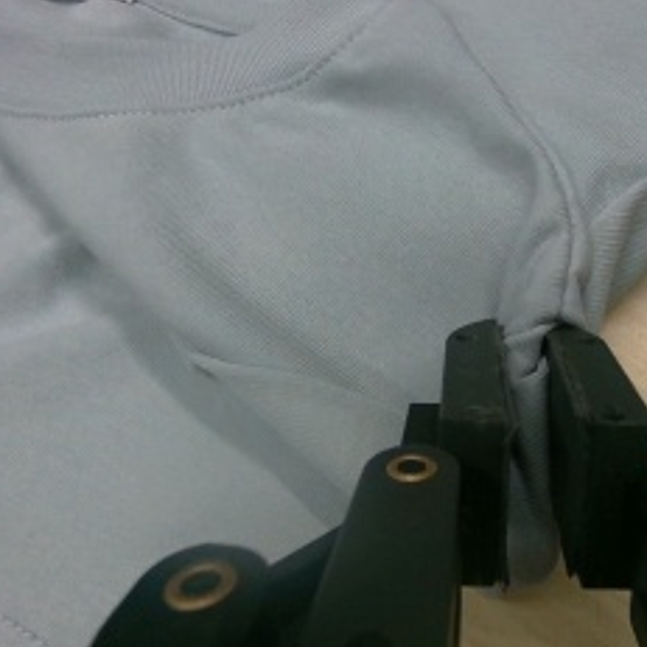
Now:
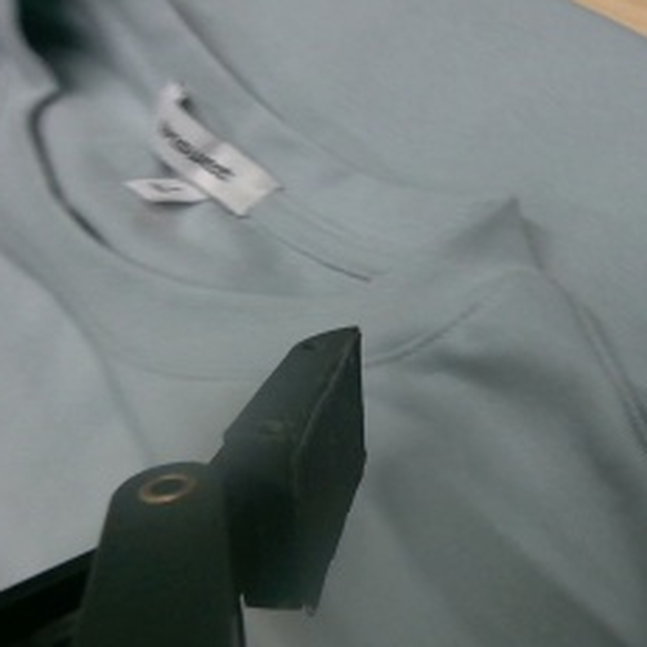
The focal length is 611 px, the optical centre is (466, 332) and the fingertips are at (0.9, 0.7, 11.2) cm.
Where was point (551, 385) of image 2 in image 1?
[434, 88]
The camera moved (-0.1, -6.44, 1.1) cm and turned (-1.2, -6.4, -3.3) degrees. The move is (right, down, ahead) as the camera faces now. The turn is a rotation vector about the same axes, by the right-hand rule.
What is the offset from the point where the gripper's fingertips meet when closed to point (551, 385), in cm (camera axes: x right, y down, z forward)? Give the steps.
In image 1: (434, 88)
Lens distortion: small
Without the rotation = (434, 88) rotated by (1.2, 6.4, 3.3) degrees = (517, 73)
Disparity in y = 73 − 385 = -312 px
Pixels from centre = 73 − 332 = -259 px
Depth = (focal length × move down − pixels from centre × move ahead) / disparity = (611 × (-6.44) − (-259) × 1.1) / (-312) = (-3934.84 − (-284.9)) / (-312) = -3649.94 / (-312) = 11.7 cm
Right of the camera = (x − centre x) × depth / focal length = (551 − 466) × 11.7 / 611 = 1.6 cm
Down from the camera = (y − centre y) × depth / focal length = (385 − 332) × 11.7 / 611 = 1.0 cm
From the fingertips = (right, down, depth) − fingertips = (1.6, 1.0, 11.7) − (0.9, 0.7, 11.2) = (0.7, 0.3, 0.5) cm
Would closing now pinch that exact spot? yes
